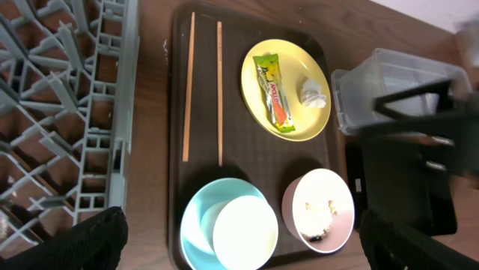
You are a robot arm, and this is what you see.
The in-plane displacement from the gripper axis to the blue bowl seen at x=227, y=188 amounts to 1.7 centimeters left and 12.0 centimeters down.
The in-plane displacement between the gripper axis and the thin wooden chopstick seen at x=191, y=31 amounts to 7.7 centimeters left and 5.2 centimeters up.
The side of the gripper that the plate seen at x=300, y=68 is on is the right.
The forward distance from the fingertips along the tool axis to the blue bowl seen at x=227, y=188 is 17.2 centimeters.
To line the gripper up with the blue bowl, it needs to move 1.7 centimeters left.
